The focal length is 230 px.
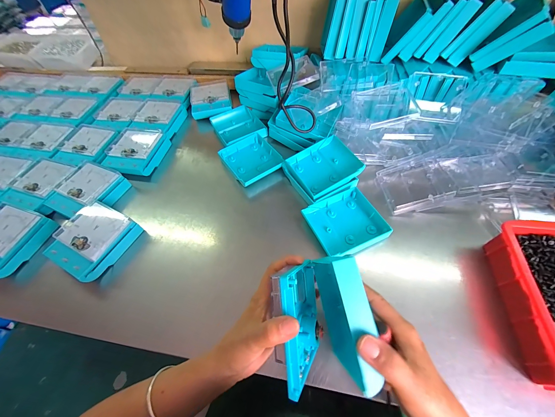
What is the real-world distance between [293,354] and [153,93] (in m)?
0.684

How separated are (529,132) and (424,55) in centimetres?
23.0

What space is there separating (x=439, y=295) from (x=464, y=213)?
183mm

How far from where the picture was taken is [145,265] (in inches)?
15.91

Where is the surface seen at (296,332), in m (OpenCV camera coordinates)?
(0.017, 0.112, 0.212)

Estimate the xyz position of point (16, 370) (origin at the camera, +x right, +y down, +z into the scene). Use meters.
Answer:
(-1.067, 0.660, 0.956)

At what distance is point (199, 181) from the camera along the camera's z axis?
1.623 feet

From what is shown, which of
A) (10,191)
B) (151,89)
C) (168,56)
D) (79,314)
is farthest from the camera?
(168,56)

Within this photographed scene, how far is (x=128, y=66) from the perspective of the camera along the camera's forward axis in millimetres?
706

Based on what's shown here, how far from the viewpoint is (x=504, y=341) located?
0.312 m

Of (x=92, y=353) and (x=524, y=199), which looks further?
(x=92, y=353)

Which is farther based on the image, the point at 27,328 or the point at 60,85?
the point at 27,328

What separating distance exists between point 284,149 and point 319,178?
0.150 meters

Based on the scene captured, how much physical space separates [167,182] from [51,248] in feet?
0.708

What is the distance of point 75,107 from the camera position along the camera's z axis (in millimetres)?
617

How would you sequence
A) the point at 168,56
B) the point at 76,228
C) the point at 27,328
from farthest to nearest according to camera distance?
the point at 27,328
the point at 168,56
the point at 76,228

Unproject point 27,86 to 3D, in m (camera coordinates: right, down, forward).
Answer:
(-0.706, -0.344, 0.661)

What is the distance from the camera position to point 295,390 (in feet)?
0.722

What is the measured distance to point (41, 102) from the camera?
24.60 inches

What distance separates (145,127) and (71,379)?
3.900 ft

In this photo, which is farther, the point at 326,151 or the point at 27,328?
the point at 27,328

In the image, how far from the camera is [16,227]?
40.6 cm

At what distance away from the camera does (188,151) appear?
0.541 metres
